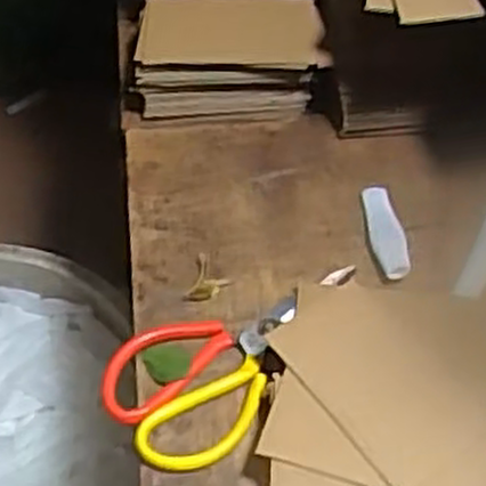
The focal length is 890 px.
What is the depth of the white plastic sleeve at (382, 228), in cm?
69.0
